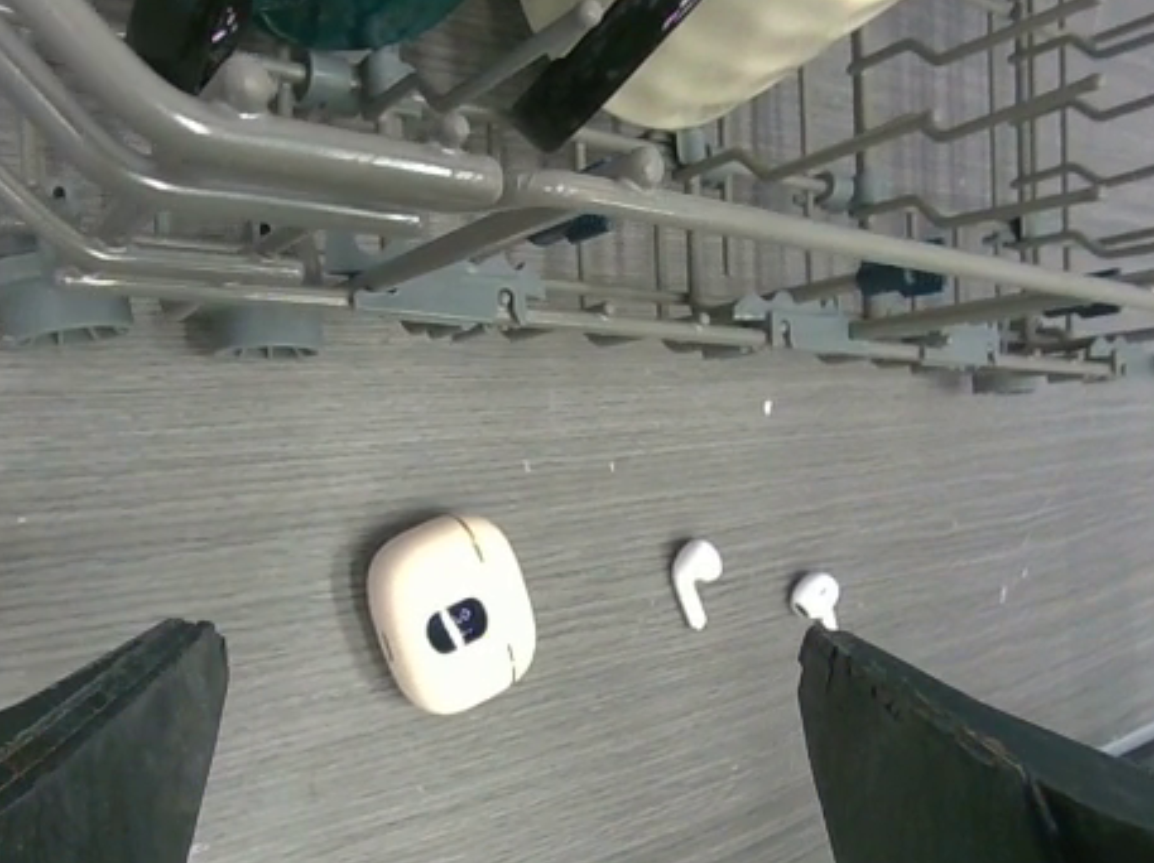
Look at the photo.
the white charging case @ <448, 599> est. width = 1.7 in.
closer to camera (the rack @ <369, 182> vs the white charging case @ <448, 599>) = The rack.
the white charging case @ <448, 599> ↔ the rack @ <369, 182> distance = 6.6 in.
